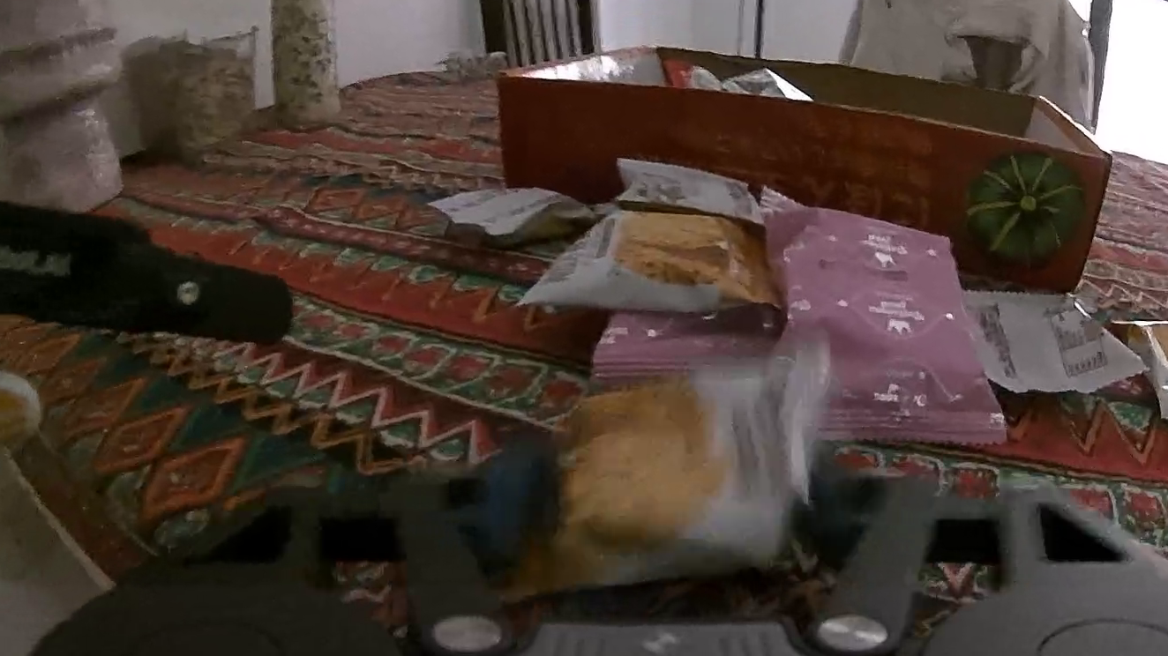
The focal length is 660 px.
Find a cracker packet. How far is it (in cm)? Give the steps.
Pixel: (643, 260)
Edges: (558, 258), (767, 266)
Span in the image = sqrt((767 - 558)^2 + (266 - 258)^2) = 209 px
Real span ≈ 7.2 cm
Distance = focal length * real span / span in the image = 660 * 7.2 / 209 = 22.7 cm
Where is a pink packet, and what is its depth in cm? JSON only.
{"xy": [873, 284], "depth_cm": 20.2}
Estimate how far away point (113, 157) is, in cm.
39.0
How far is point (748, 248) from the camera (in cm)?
23.0
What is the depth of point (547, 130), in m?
0.36
